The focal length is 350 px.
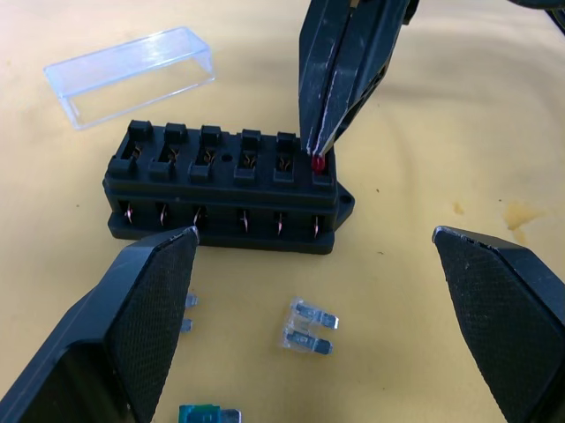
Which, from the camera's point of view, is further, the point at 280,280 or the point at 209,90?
the point at 209,90

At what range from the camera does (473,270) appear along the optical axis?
8.3 cm

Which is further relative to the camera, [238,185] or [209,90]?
[209,90]

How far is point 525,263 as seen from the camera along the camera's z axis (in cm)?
7.1

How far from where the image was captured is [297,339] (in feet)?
0.42

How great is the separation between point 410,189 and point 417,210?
1.4 centimetres

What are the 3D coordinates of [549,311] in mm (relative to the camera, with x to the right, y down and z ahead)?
(46, 18, 60)

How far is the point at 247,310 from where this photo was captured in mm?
140

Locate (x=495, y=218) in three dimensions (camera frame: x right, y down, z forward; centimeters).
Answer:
(10.4, 0.4, 17.0)

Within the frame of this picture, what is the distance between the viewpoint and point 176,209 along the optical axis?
0.494 feet

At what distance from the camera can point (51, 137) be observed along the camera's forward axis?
0.20 metres

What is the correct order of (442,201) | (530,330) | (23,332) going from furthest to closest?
(442,201), (23,332), (530,330)

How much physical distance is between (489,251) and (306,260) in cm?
8.6

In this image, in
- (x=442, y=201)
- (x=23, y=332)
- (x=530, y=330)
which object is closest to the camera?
(x=530, y=330)

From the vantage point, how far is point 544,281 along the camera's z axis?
0.07 meters

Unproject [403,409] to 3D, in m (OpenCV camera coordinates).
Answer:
(0.040, 0.066, 0.114)

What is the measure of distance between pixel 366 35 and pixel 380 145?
0.09 metres

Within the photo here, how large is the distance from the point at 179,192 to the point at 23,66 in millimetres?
187

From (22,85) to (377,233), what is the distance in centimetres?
24.0

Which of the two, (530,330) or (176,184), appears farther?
(176,184)

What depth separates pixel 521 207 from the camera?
0.17 m

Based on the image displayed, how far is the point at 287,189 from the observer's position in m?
0.14

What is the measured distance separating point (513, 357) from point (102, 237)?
0.524 ft
